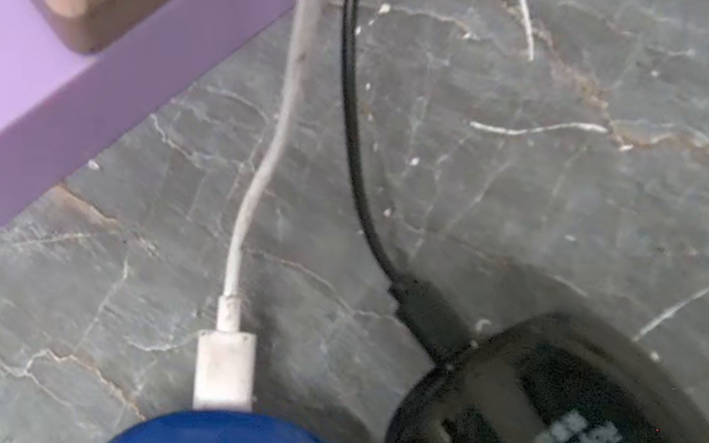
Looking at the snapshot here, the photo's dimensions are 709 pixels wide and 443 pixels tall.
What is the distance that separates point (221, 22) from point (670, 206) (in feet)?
0.384

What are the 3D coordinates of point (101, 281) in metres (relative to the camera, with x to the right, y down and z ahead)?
(-0.061, 0.013, 0.127)

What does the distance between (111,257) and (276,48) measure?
0.223ft

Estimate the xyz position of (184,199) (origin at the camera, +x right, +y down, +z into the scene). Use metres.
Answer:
(-0.043, -0.006, 0.139)

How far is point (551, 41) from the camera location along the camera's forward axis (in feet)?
0.580

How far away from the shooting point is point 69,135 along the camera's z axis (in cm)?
12.2

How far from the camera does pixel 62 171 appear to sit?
12.9 centimetres

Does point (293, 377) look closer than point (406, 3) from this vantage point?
Yes

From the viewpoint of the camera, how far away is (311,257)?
0.142m

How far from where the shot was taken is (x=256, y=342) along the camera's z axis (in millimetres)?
132

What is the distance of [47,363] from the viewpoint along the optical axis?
0.117 meters

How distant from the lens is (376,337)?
5.50 inches

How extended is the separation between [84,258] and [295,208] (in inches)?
2.13

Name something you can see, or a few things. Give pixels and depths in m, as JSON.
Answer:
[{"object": "white plug", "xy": [225, 368], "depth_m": 0.119}]

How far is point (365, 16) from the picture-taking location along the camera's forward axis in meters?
0.168

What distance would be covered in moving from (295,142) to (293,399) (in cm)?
6.1

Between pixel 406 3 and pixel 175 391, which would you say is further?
pixel 406 3

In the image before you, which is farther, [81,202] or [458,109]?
[458,109]
